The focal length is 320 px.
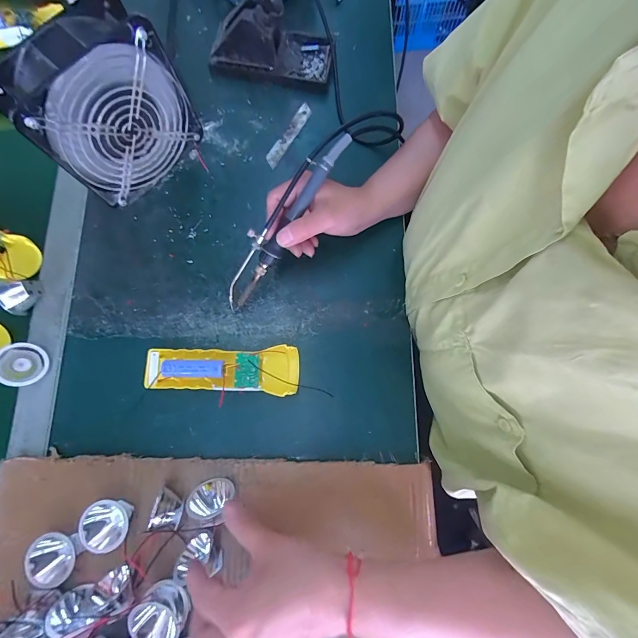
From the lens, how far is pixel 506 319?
20.8 centimetres

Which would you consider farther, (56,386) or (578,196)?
(56,386)

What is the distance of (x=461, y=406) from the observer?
0.905ft

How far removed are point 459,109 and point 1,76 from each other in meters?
0.40

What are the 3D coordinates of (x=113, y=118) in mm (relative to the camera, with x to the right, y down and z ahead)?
(-199, -194, 311)

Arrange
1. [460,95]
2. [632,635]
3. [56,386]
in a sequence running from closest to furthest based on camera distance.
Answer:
[632,635] < [460,95] < [56,386]

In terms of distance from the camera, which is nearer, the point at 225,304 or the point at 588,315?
the point at 588,315

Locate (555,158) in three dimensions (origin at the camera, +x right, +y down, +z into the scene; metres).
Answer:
(0.132, -0.089, 0.180)

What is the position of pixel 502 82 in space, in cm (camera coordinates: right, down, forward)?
(13.0, -16.7, 22.8)

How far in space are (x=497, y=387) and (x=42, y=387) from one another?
44.2 centimetres

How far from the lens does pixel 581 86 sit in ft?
0.54

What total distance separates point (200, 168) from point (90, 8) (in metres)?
0.16

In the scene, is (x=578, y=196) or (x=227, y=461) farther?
(x=227, y=461)

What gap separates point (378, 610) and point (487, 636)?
0.236 feet

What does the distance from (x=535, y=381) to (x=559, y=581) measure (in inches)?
4.37

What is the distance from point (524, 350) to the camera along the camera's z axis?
0.649ft

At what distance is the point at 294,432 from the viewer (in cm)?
34.7

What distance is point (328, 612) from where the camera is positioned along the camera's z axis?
213 mm

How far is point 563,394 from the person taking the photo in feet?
0.61

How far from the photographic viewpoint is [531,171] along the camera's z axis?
0.19 metres

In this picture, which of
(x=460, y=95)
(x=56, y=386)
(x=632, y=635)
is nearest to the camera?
(x=632, y=635)

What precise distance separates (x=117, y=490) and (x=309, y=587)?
9.00 inches

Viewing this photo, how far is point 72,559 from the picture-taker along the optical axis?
1.007 ft
